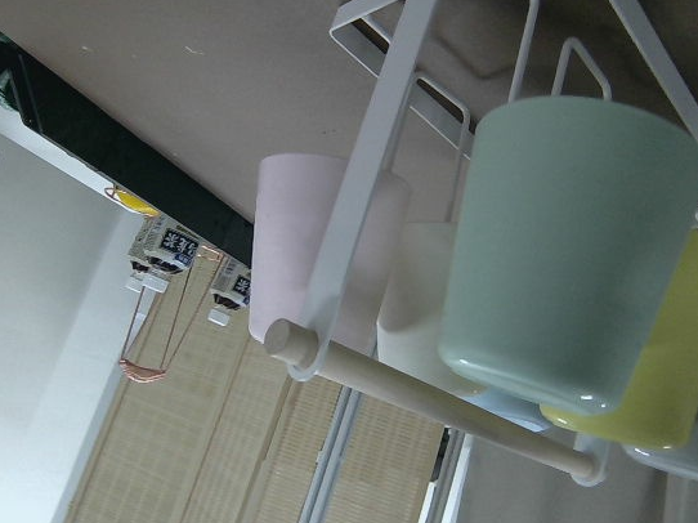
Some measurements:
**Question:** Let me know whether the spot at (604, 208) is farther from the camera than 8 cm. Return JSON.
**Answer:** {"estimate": true}

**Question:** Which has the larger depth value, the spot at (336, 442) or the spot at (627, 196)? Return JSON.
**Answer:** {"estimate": "spot at (336, 442)"}

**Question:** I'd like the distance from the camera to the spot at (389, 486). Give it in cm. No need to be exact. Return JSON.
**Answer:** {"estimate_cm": 144}

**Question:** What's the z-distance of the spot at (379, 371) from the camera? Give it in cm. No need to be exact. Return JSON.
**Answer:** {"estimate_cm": 23}

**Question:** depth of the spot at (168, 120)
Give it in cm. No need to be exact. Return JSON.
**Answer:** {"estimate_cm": 52}

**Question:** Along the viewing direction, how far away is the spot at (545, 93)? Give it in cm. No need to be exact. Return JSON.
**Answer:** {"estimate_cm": 31}

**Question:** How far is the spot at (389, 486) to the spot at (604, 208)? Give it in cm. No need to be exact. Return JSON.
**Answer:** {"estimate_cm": 139}

